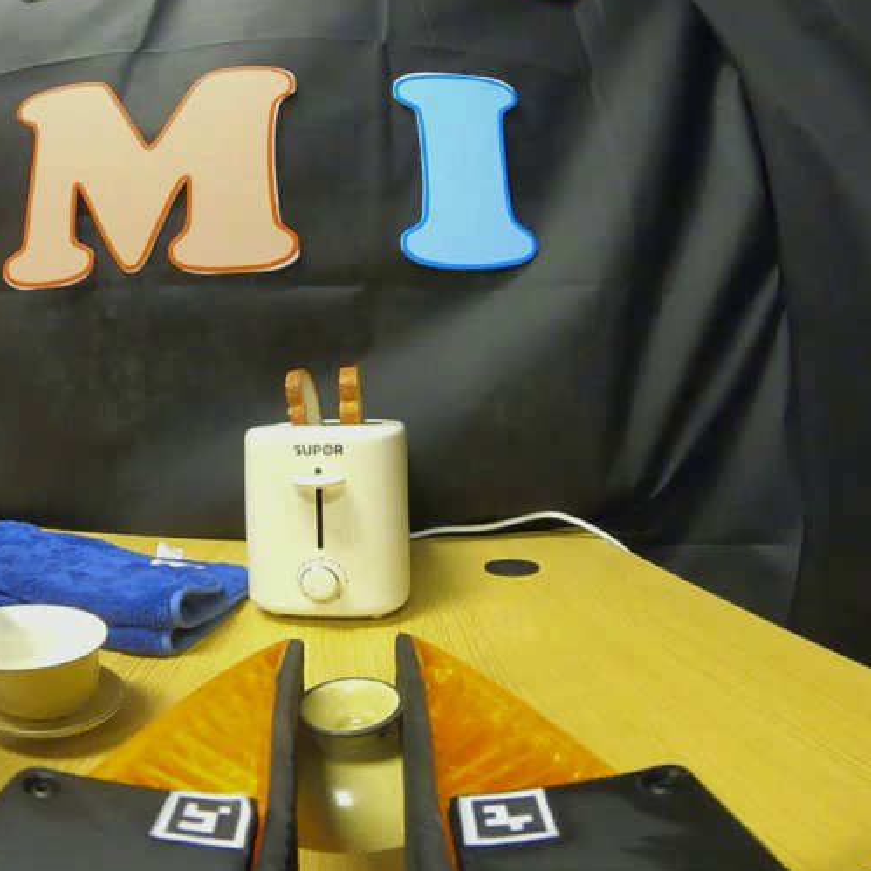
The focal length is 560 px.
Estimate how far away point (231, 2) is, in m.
0.633
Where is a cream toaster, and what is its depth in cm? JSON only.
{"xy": [327, 517], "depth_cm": 41.0}
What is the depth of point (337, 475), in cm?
40.6
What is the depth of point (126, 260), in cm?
63.1
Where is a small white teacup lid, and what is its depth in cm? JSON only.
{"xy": [349, 706], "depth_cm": 11.8}
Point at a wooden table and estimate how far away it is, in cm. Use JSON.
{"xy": [671, 686], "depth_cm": 24.8}
